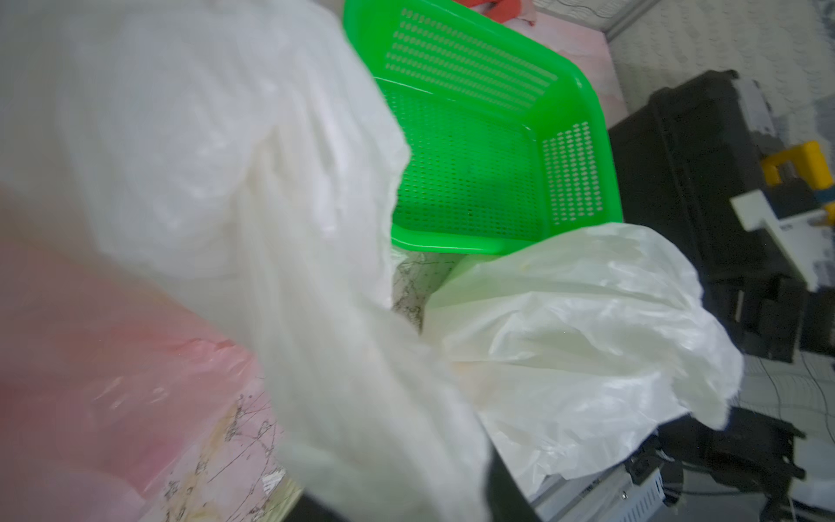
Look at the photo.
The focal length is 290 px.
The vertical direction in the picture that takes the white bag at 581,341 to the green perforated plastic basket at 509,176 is up.
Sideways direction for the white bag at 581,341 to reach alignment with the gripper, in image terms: left.
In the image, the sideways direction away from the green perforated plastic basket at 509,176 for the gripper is left.
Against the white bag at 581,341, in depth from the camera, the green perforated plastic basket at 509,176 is farther.
